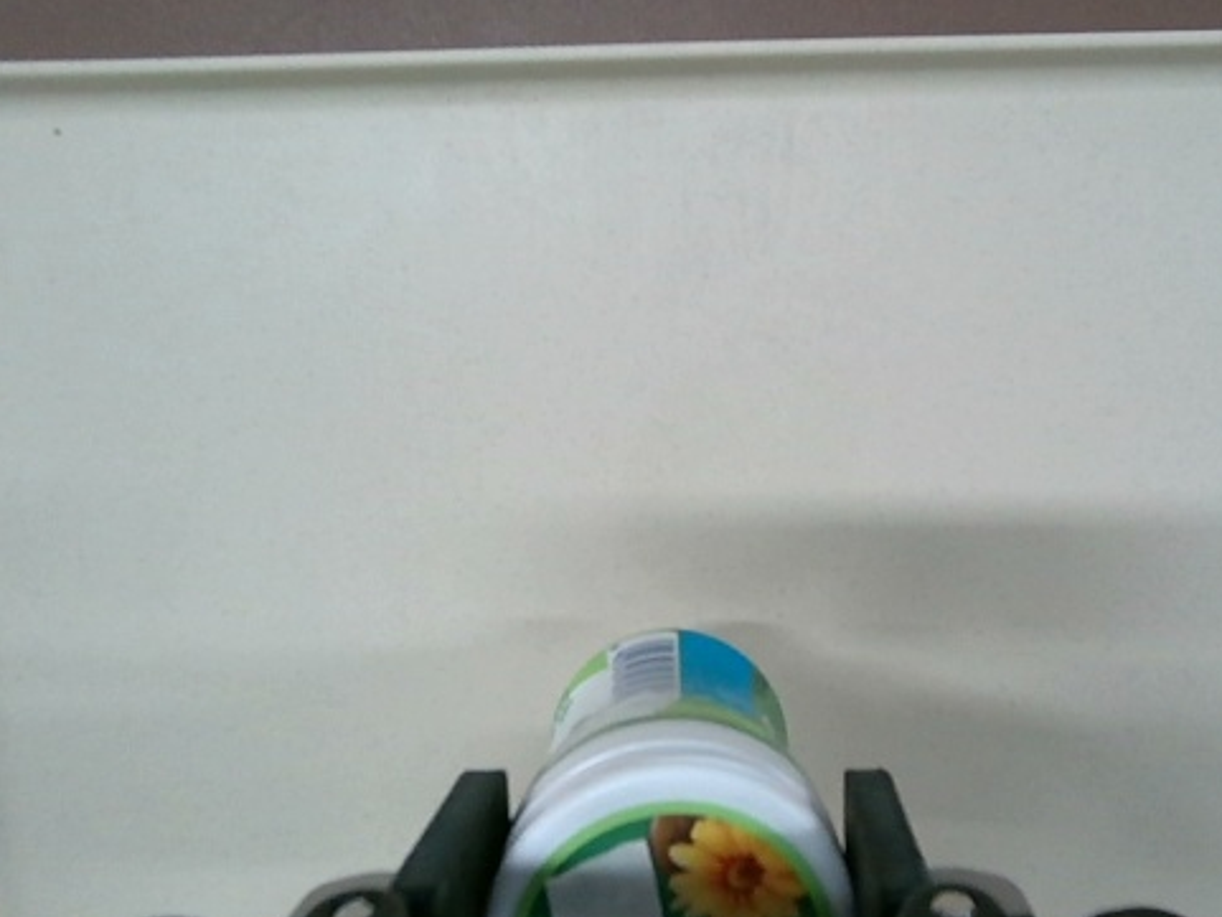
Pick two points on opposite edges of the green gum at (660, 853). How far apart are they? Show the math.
Physical span ≈ 4.6 cm
Edge pixels: (504, 853), (839, 853)
Span in pixels = 839 − 504 = 335 px
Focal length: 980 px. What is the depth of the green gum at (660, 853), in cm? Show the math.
Depth = focal length × physical span / span in pixels = 980 × 4.6 / 335 = 13.5 cm
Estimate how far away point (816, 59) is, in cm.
23.3
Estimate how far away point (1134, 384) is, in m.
0.245
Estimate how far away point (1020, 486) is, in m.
0.249
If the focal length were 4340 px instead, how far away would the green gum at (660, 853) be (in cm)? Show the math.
Depth = focal length × physical span / span in pixels = 4340 × 4.6 / 335 = 59.6 cm
